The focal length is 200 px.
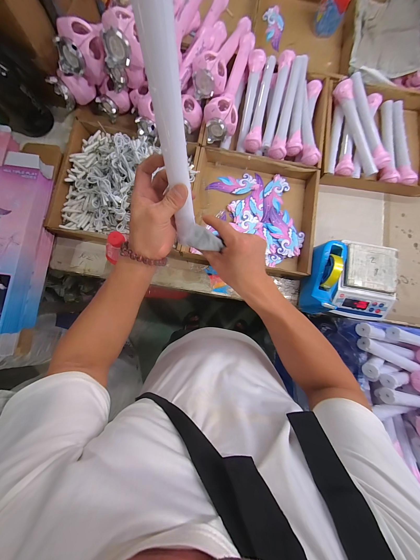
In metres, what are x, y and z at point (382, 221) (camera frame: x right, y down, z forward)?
(0.589, -0.201, 0.693)

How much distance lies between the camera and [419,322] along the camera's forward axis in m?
0.654

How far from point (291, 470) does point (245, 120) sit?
83.7cm

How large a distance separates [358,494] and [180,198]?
32.8 centimetres

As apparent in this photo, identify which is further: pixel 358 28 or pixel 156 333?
pixel 156 333

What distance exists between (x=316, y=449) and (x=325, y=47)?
125.8 centimetres

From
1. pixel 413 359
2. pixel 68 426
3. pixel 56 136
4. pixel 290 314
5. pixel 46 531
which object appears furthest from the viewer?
pixel 56 136

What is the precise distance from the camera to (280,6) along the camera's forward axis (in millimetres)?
780

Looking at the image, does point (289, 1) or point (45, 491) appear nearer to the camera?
point (45, 491)

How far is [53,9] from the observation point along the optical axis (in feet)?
1.624

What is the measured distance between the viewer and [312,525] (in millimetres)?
143

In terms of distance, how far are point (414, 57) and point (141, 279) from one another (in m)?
1.184

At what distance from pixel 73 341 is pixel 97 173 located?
48.3cm

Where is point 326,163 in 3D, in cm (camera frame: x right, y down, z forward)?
(37.4, -37.4, 65.4)

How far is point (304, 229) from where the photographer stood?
0.640m

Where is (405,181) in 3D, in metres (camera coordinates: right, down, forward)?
(0.645, -0.327, 0.671)

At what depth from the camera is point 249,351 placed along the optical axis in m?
0.372

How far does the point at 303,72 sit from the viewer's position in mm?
662

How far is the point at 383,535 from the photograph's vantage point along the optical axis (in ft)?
0.469

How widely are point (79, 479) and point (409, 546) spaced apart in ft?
0.778

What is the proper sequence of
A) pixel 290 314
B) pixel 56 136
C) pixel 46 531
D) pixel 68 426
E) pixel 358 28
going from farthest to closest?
pixel 358 28, pixel 56 136, pixel 290 314, pixel 68 426, pixel 46 531

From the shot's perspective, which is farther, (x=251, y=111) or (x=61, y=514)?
(x=251, y=111)

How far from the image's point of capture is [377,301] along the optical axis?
596 mm
